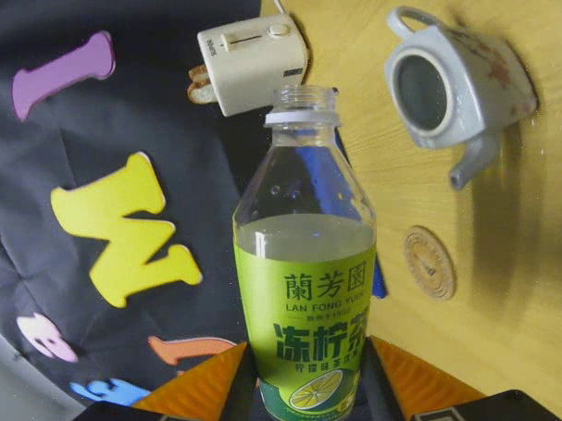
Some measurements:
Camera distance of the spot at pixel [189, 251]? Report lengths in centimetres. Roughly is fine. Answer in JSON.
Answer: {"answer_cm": 62}
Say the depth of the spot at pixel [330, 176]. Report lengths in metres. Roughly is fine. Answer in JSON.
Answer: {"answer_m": 0.10}
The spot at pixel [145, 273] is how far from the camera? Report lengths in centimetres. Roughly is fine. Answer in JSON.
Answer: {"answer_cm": 62}
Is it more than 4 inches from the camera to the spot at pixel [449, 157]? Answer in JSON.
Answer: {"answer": true}
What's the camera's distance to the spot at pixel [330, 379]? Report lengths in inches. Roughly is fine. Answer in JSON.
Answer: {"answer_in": 4}
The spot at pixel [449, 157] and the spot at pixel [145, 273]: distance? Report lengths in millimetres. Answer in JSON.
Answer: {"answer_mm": 647}
